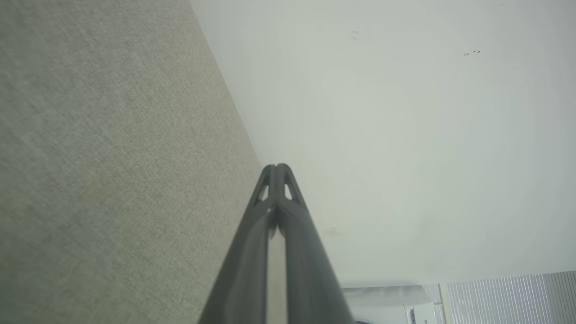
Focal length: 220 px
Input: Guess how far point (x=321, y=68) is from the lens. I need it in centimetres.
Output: roughly 53.4 cm
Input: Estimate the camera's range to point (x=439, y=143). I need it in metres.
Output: roughly 0.643 m
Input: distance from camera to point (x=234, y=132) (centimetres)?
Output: roughly 35.7 cm
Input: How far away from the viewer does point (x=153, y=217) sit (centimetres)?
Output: roughly 17.2 cm
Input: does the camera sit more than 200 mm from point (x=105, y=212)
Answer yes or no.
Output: no
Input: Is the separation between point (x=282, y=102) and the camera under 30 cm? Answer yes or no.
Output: no
